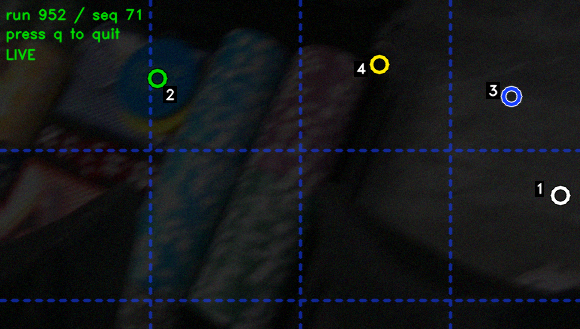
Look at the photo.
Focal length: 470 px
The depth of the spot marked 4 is 24 centimeters.
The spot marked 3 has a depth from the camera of 25 centimeters.
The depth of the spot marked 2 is 26 centimeters.
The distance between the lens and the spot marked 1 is 23 centimeters.
